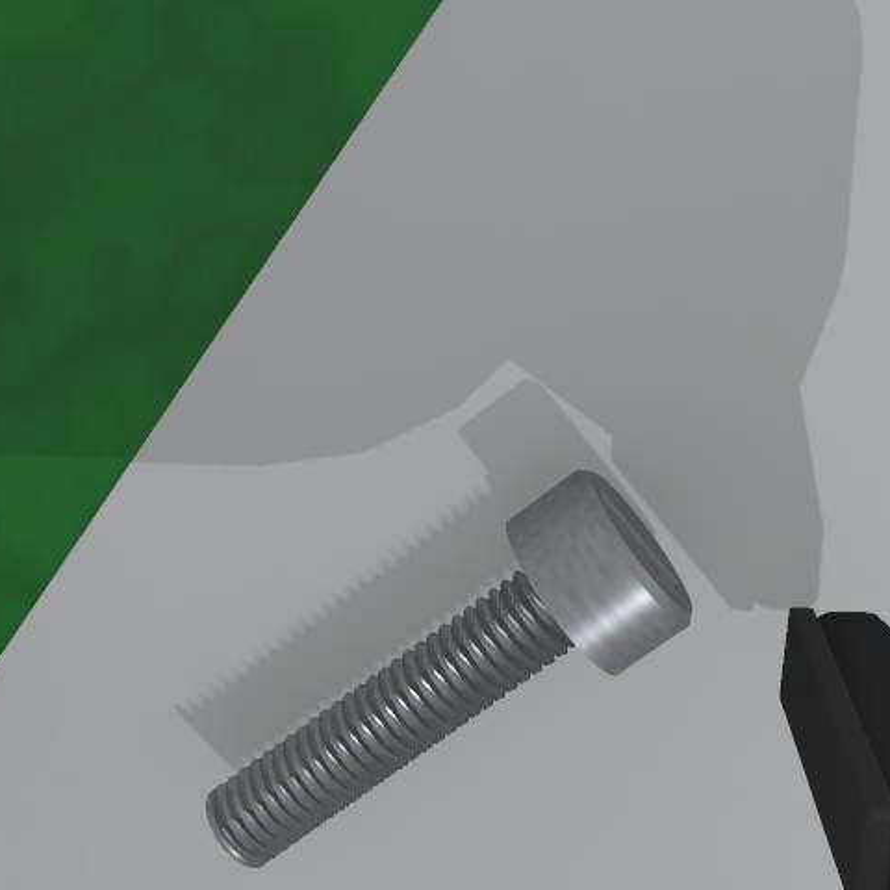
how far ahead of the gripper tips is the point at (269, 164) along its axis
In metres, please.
0.011m
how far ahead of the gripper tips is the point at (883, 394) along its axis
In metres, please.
0.009m
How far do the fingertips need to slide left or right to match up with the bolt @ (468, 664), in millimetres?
Right by 10mm
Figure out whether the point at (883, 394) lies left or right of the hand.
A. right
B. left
A.
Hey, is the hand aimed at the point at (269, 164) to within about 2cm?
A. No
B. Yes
A.
